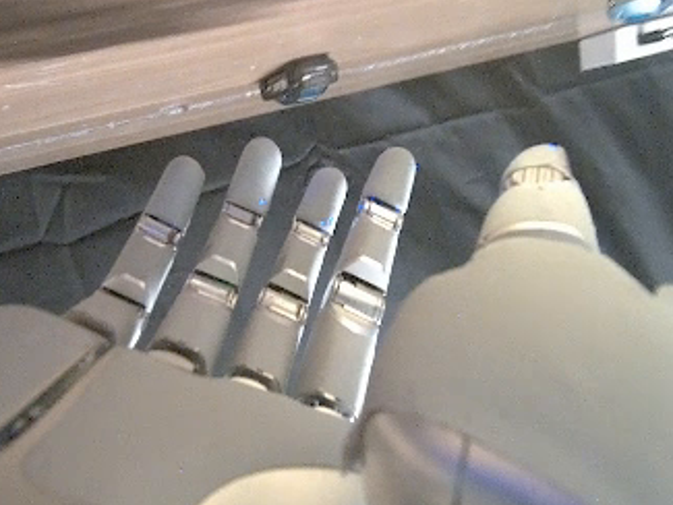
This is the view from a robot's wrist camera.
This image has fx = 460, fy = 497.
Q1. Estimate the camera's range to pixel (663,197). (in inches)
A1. About 36.3in.

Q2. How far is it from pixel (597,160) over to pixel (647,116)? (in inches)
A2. I'd say 4.5in.

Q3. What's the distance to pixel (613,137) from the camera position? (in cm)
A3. Maybe 87.9cm.

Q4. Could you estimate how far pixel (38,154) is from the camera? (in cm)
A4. Its depth is about 44.2cm.

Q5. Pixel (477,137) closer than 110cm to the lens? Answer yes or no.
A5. yes

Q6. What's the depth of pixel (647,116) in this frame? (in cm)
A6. Estimated at 88.9cm.

